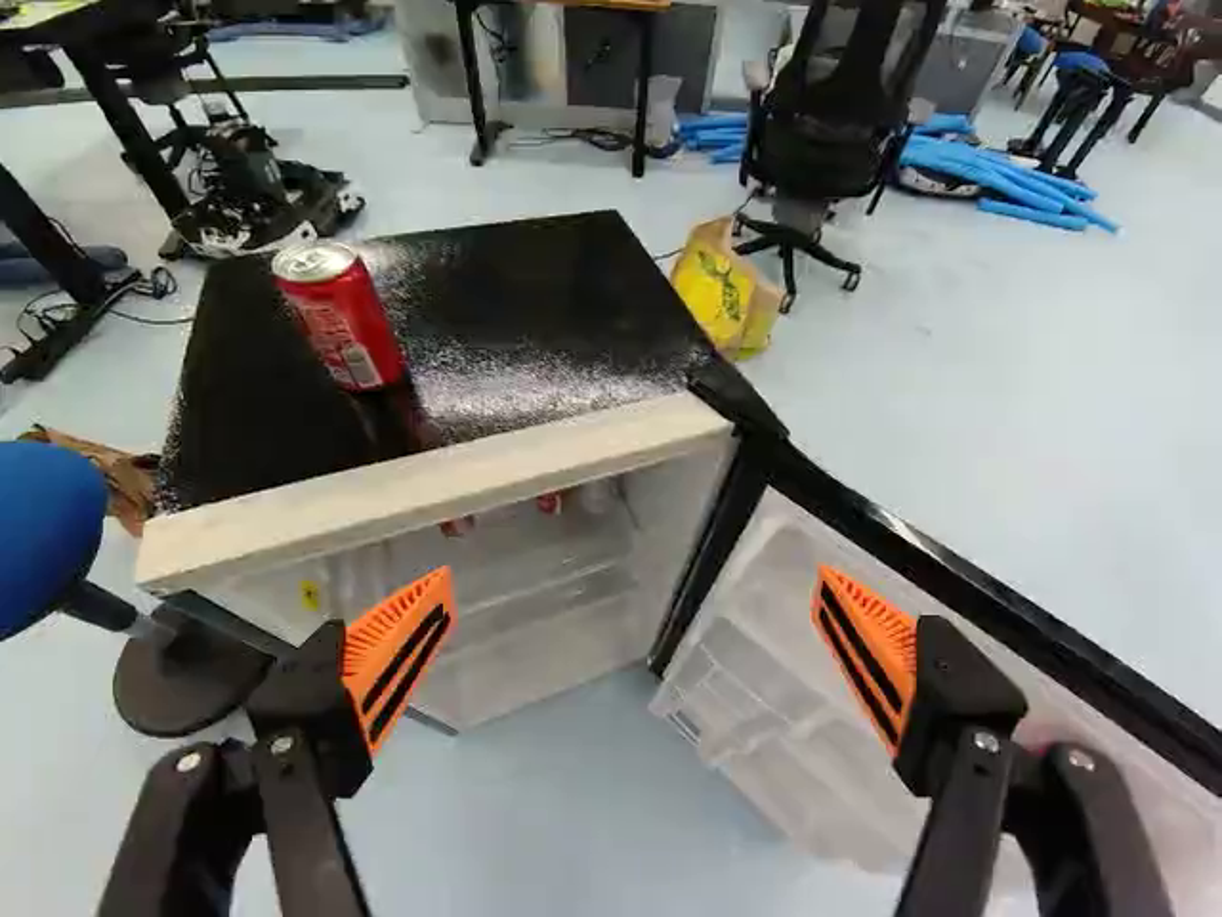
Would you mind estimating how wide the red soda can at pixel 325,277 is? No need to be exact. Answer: About 2 inches across.
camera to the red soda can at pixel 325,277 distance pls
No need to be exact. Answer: Around 12 inches.
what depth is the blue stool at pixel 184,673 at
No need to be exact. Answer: Roughly 34 inches.
